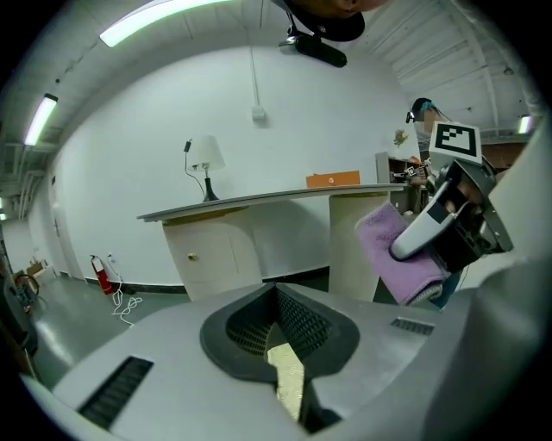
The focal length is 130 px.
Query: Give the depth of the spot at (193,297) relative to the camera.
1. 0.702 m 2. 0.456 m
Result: 2
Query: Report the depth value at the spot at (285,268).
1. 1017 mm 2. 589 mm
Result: 1
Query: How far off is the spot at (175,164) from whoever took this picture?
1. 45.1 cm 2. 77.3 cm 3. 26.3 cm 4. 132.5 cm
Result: 2
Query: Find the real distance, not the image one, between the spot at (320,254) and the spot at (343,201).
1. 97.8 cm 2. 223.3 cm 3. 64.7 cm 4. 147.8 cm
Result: 3
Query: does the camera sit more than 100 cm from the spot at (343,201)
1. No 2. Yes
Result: 1
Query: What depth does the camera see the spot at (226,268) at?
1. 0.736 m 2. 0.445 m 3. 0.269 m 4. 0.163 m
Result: 2
